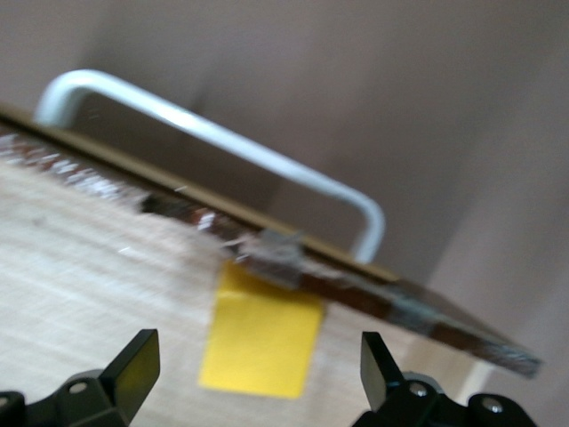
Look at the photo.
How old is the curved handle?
The photo can't tell me that.
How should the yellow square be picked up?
Gently, by one edge, without creasing it.
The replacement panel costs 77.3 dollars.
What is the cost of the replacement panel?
The replacement panel costs 77.3 dollars.
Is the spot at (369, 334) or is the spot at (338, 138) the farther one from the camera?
the spot at (338, 138)
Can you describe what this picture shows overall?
A blurry, tilted view shows a pale wood-look panel with a rough, worn edge and a curved, light-coloured handle beyond it. A flat yellow square, perhaps a paper note, is on the panel. Two black gripper fingers reach in from the bottom.
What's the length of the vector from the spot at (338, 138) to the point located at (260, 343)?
about 7.8 in
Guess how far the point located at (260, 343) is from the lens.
about 6.3 in
